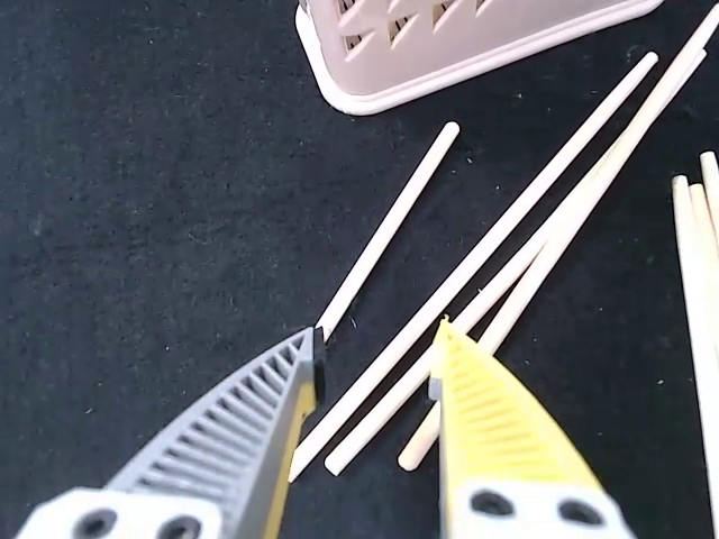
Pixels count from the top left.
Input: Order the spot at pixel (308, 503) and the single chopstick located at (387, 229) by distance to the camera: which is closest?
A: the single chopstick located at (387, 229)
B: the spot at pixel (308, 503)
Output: B
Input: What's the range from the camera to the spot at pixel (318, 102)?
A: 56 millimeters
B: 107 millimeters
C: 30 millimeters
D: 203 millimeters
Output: D
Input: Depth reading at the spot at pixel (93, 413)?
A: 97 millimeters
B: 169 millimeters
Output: B
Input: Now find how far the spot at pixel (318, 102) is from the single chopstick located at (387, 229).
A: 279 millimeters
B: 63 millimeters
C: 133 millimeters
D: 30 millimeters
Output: B
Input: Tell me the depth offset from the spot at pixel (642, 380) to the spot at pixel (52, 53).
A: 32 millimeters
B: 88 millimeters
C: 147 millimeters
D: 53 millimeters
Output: B
